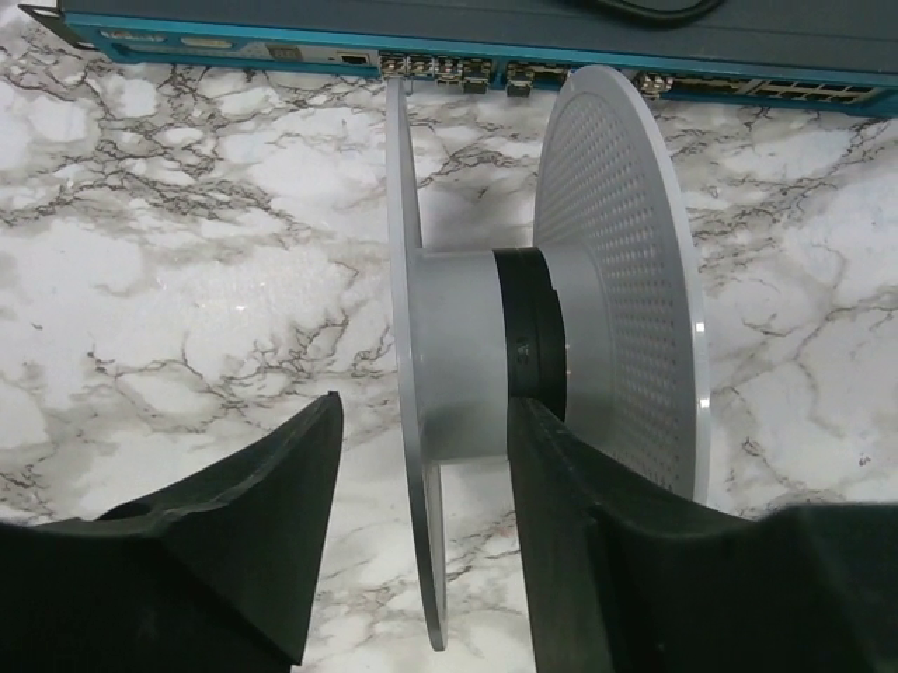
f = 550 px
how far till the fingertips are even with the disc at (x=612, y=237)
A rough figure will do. Roughly 45 millimetres
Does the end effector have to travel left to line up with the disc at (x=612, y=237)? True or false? False
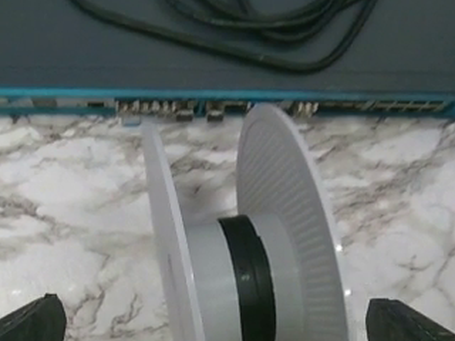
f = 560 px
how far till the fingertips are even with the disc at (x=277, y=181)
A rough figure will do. Roughly 130 millimetres
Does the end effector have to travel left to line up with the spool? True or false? False
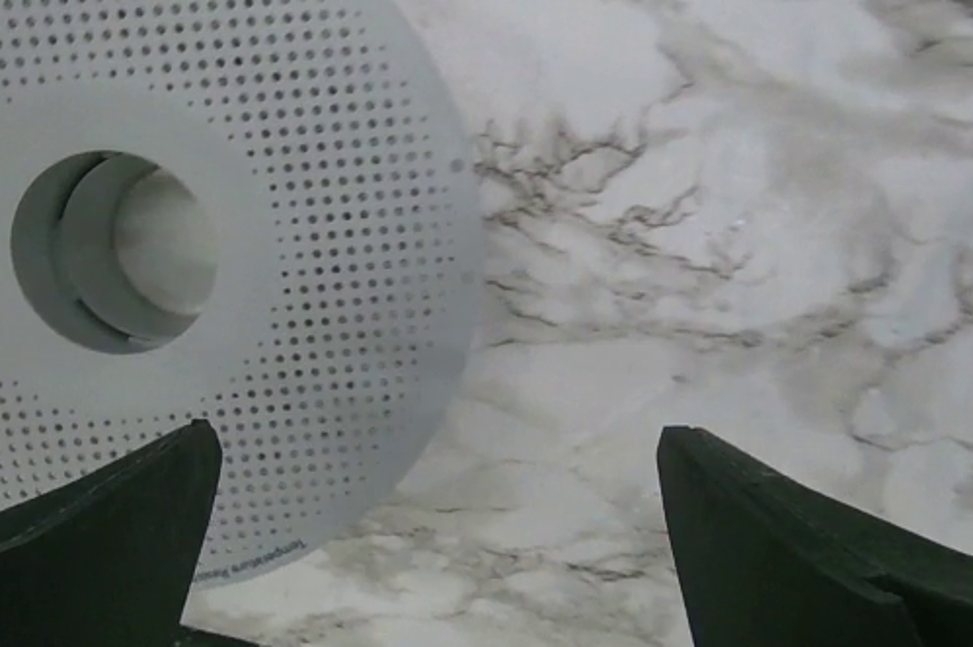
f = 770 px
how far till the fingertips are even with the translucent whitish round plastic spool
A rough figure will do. Roughly 103 millimetres
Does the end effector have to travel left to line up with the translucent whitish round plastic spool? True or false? True
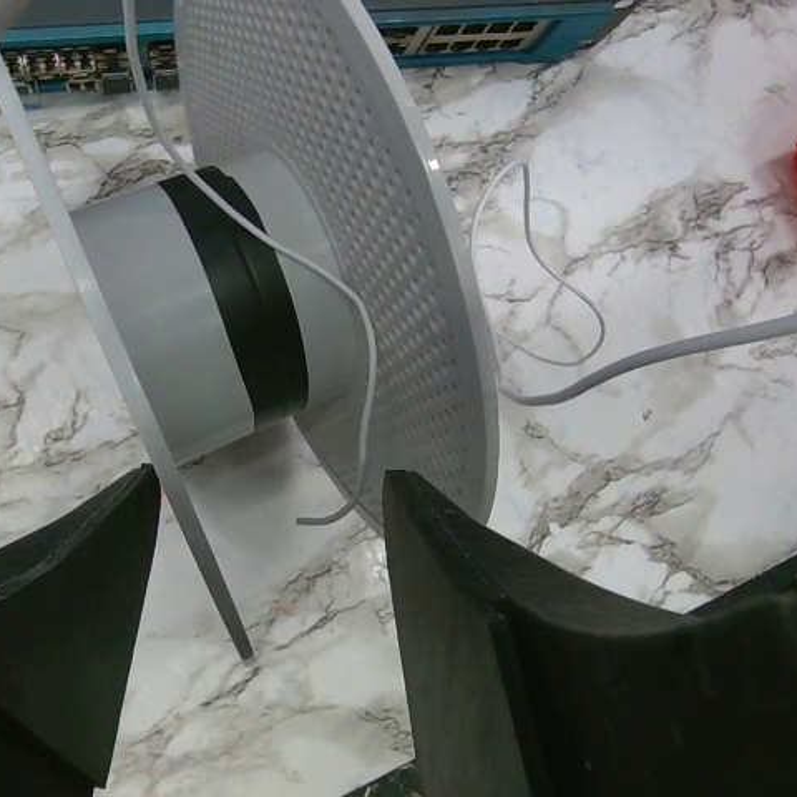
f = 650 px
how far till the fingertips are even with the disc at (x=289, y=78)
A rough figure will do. Roughly 74 millimetres
